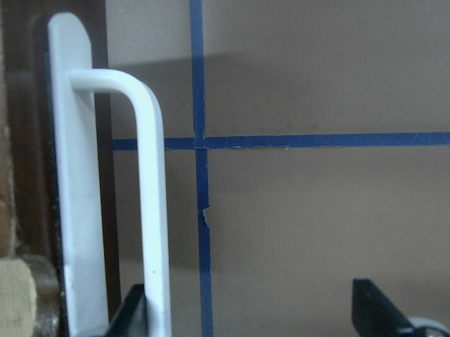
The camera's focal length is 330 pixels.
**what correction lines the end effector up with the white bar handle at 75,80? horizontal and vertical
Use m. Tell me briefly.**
Adjust 0.076 m left and 0.098 m up.

